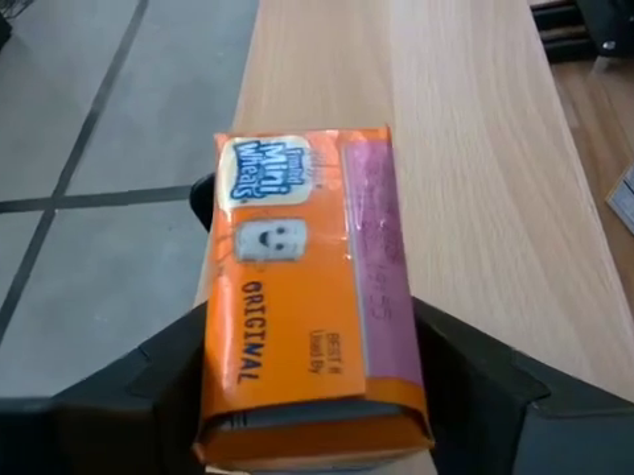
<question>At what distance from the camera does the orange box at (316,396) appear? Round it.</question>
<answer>~7 centimeters</answer>
